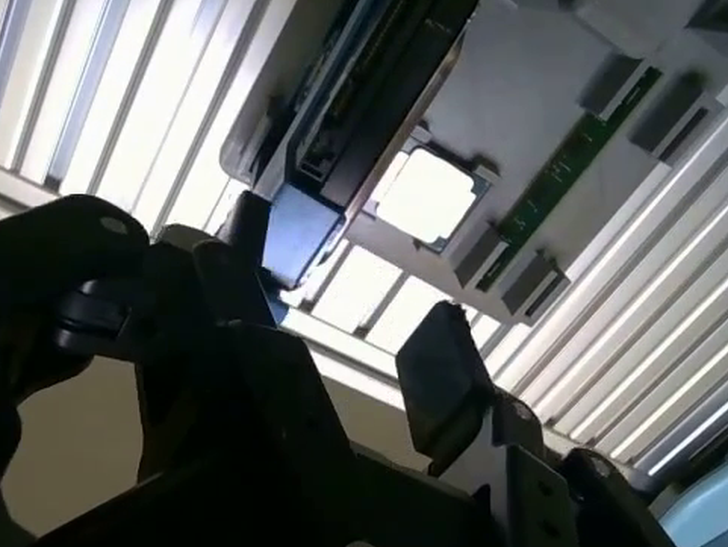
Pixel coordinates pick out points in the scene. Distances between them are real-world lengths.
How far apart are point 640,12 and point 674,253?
9.36 inches

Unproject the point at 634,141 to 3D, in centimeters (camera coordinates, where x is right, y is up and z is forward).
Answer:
(14.2, 6.9, 32.6)

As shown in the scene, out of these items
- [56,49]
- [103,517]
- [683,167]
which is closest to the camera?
[103,517]

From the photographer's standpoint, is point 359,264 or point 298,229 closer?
point 298,229

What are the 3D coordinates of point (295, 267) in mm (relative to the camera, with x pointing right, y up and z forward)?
(-20, 2, 177)

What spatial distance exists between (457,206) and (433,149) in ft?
0.107

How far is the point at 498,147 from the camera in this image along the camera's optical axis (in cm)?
32.1

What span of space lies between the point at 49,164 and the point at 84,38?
2.75 inches

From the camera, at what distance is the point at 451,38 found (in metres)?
0.157

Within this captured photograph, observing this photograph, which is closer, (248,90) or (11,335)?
(11,335)

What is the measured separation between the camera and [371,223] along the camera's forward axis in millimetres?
332

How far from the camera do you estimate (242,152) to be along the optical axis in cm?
30.7

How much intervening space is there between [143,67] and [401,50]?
7.44 inches

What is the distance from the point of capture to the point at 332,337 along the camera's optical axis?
377 mm

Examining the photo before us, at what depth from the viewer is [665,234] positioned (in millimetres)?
364

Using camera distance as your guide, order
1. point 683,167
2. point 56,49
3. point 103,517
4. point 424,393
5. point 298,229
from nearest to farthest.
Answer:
point 103,517 < point 424,393 < point 298,229 < point 56,49 < point 683,167

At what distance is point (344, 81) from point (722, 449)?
16.71 inches

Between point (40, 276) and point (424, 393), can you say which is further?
point (424, 393)

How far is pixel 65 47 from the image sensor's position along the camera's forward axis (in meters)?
0.289

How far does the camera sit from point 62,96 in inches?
11.76

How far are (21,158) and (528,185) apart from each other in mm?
273

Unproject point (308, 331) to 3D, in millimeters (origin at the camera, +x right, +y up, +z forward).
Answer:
(-36, -37, 374)

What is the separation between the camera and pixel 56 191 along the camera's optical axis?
322 millimetres
